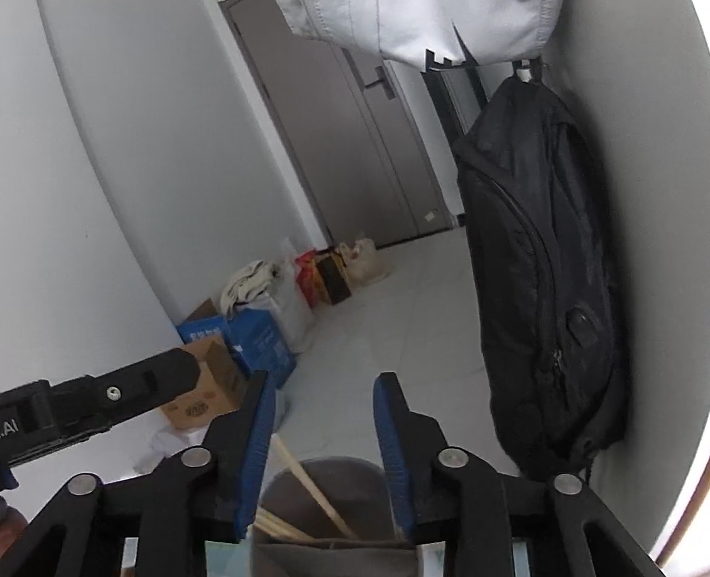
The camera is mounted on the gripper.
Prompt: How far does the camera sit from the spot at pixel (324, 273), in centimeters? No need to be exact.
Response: 194

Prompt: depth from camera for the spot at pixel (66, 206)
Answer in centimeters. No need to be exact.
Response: 99

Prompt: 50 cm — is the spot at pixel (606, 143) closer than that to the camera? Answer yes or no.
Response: yes

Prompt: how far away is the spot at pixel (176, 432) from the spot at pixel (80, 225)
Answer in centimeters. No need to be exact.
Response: 77

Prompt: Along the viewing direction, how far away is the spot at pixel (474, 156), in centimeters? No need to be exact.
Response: 32

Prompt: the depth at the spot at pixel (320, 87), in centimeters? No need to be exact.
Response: 217

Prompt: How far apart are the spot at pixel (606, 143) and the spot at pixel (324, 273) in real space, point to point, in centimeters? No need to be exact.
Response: 173

